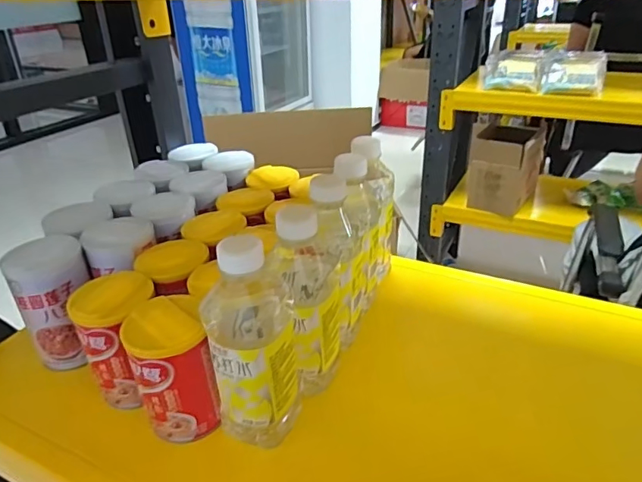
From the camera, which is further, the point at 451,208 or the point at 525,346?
the point at 451,208

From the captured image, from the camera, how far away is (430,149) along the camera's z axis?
147.8cm

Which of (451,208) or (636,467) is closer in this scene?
(636,467)

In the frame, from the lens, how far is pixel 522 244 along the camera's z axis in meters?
2.234

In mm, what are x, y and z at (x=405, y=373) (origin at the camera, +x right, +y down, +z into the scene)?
(80, 127, 467)

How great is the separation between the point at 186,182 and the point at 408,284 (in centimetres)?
28.2

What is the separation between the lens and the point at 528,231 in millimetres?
1457

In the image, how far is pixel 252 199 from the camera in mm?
538

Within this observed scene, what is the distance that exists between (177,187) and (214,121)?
136.9cm

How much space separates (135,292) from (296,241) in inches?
5.61

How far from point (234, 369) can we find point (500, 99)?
1212mm

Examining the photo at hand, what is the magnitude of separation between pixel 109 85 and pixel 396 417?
0.503m

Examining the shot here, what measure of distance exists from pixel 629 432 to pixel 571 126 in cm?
179.9

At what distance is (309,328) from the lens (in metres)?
0.384

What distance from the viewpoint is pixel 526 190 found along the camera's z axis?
4.869 ft

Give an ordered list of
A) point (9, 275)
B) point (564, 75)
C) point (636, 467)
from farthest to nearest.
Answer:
point (564, 75) → point (9, 275) → point (636, 467)

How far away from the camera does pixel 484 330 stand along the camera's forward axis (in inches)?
19.05

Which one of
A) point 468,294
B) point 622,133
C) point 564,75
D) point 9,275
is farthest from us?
point 622,133

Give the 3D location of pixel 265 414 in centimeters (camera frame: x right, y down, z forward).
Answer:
(-4.1, 12.7, 36.1)

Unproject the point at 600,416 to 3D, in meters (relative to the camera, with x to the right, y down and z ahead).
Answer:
(0.218, 0.136, 0.378)

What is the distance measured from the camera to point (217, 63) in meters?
2.527

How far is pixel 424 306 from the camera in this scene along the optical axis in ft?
1.739

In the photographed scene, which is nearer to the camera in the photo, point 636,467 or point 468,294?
point 636,467
